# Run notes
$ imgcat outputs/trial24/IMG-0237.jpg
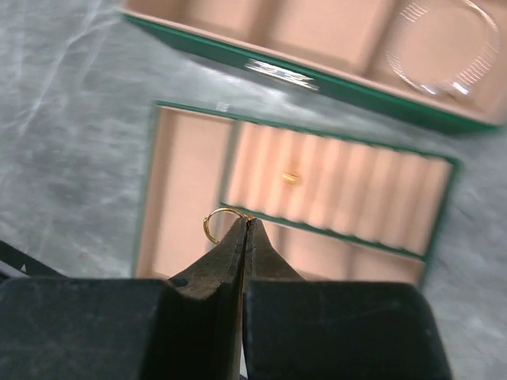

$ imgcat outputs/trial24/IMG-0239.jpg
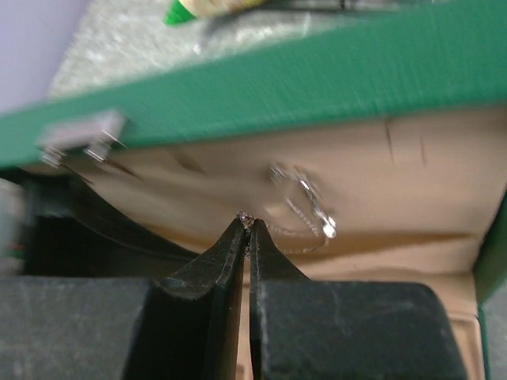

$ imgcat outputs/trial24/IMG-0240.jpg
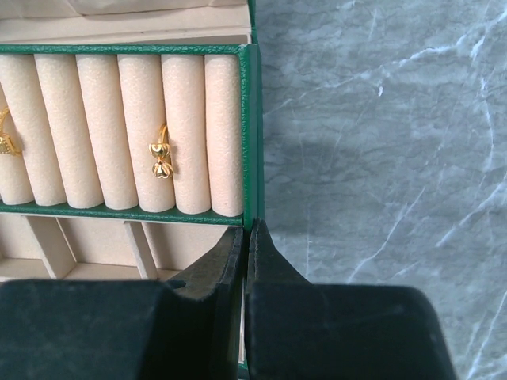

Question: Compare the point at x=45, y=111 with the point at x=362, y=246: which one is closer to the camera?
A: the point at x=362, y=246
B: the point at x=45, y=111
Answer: B: the point at x=45, y=111

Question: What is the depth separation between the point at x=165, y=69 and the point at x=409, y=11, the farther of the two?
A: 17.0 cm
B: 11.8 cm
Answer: A: 17.0 cm

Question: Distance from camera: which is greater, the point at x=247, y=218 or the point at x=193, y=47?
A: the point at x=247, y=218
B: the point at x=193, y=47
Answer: A: the point at x=247, y=218

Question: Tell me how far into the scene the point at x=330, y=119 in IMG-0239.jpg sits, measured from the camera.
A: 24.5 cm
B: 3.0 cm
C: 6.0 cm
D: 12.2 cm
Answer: C: 6.0 cm

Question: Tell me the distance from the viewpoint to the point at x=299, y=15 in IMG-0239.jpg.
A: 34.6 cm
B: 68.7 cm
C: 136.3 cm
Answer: A: 34.6 cm

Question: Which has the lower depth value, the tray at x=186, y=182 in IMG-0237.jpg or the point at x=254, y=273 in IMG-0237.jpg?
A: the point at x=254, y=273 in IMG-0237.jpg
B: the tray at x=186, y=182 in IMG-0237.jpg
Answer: A: the point at x=254, y=273 in IMG-0237.jpg

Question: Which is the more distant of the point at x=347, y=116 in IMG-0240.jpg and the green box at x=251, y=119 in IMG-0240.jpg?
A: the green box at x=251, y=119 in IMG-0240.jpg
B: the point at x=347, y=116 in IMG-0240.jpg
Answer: B: the point at x=347, y=116 in IMG-0240.jpg

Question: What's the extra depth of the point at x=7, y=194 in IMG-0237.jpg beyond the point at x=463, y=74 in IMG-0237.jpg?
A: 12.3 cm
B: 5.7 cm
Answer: A: 12.3 cm

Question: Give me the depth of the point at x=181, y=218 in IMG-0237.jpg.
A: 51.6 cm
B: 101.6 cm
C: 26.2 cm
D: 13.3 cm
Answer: C: 26.2 cm

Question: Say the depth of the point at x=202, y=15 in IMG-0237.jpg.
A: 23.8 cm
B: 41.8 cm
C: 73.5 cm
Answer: A: 23.8 cm

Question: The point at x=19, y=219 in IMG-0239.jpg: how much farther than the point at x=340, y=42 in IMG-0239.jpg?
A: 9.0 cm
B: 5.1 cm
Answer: B: 5.1 cm

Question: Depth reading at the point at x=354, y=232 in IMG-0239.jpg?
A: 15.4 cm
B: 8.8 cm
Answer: A: 15.4 cm

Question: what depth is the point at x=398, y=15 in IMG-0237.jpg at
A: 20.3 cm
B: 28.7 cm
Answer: A: 20.3 cm

